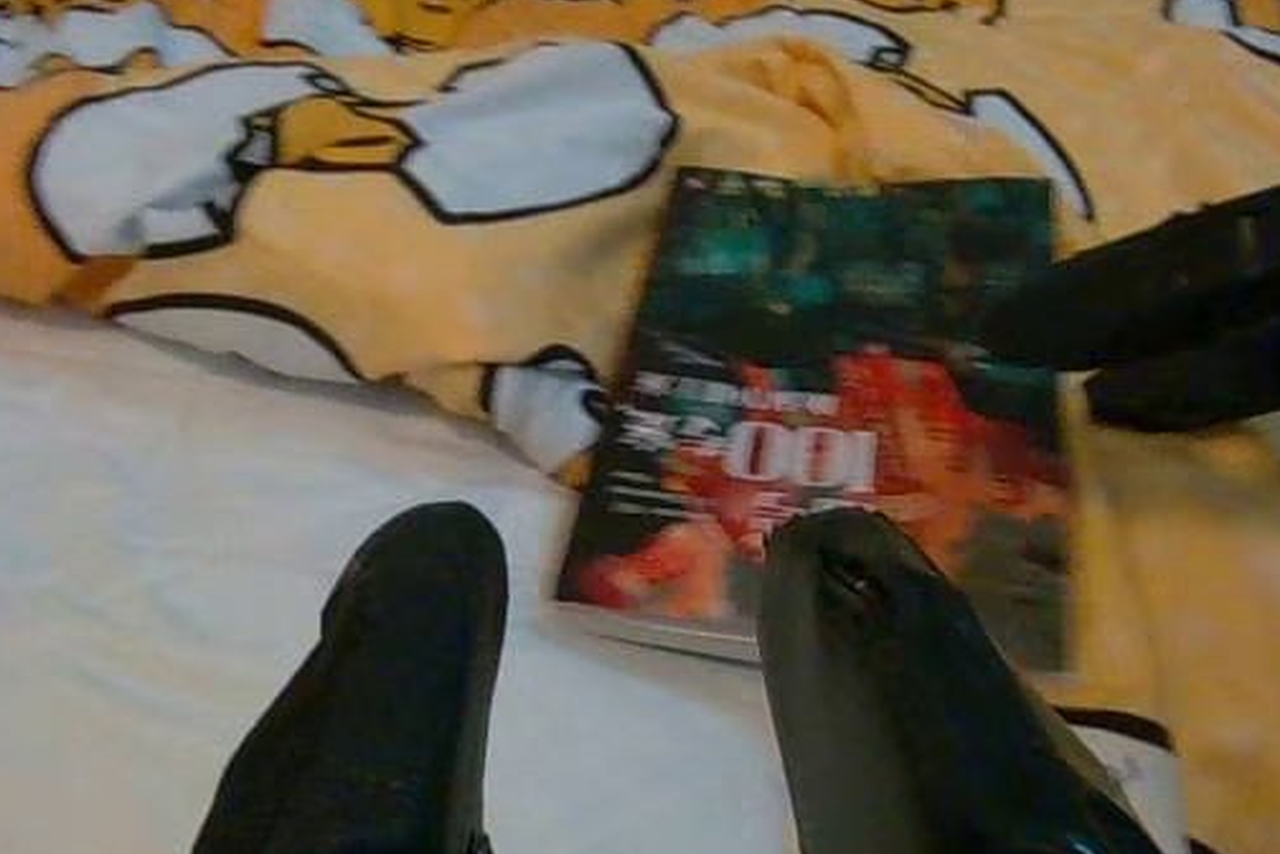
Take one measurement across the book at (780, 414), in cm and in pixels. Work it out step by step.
Real span ≈ 13.5 cm
Edge pixels: (616, 407), (1060, 427)
Apparent span = √((1060 - 616)² + (427 - 407)²) = 444 px
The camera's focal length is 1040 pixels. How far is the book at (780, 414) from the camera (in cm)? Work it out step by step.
Distance from the camera = focal length · real span / apparent span = 1040 · 13.5 / 444 = 31.6 cm
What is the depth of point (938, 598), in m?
0.078
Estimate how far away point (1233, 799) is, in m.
0.265
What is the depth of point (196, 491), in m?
0.348
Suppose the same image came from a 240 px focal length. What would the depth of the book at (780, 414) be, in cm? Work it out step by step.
Distance from the camera = focal length · real span / apparent span = 240 · 13.5 / 444 = 7.3 cm
